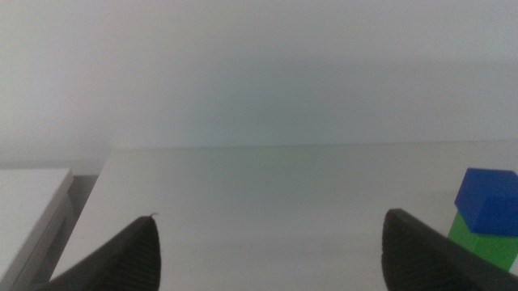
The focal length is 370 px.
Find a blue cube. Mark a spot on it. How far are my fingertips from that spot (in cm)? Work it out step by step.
Where the fingertips would meet: at (270, 241), depth ≈ 11.9 cm
Blue cube: at (486, 200), depth ≈ 36.3 cm
Forward = object depth - fingertip depth = 36.3 - 11.9 = 24.4 cm
Right of the fingertips ≈ 22.1 cm
Down from the fingertips ≈ 2.3 cm
Total distance = √(forward² + right² + down²) = √(24.4² + 22.1² + 2.3²) = 33.0 cm
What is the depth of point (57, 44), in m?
0.584
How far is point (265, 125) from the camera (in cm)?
69.5
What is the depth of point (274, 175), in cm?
63.2
